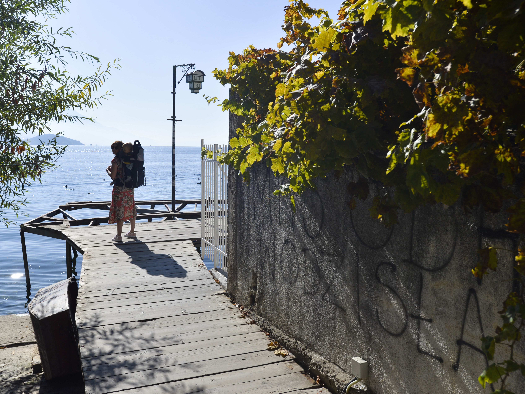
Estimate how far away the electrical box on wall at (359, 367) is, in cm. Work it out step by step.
Endpoints: (359, 357), (359, 378)
Actual size ≈ 16.2 cm
Apparent size = 378 - 357 = 21 px
Focal length ≈ 430 px
Distance from the camera = focal length * actual size / apparent size = 430 * 16.2 / 21 = 331.7 cm
